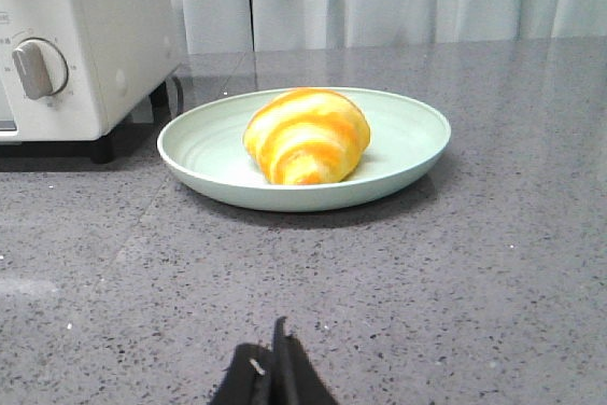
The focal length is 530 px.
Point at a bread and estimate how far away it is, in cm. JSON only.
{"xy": [309, 137], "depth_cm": 31.8}
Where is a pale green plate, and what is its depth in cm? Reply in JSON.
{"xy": [199, 144], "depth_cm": 39.8}
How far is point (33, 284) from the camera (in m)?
0.271
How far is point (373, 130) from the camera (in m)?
0.409
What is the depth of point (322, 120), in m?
0.328
